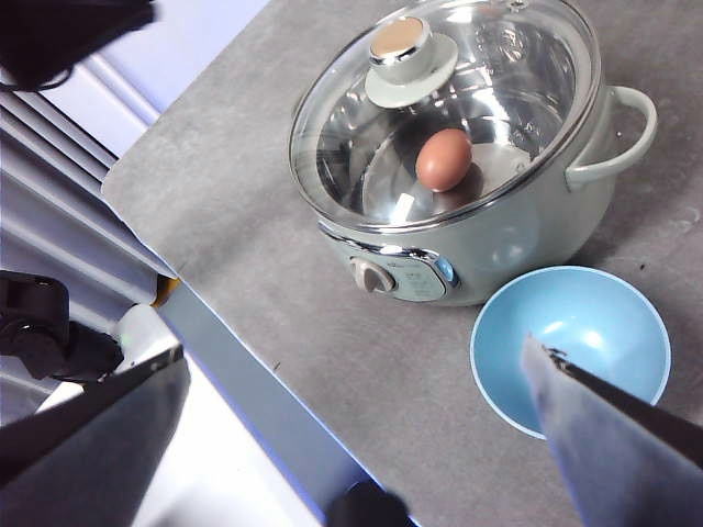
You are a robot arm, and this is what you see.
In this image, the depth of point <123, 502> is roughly 10 centimetres.
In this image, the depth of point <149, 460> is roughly 11 centimetres.
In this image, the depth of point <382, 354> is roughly 44 centimetres.
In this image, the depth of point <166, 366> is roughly 11 centimetres.
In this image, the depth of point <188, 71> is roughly 144 centimetres.
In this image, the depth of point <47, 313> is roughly 46 centimetres.
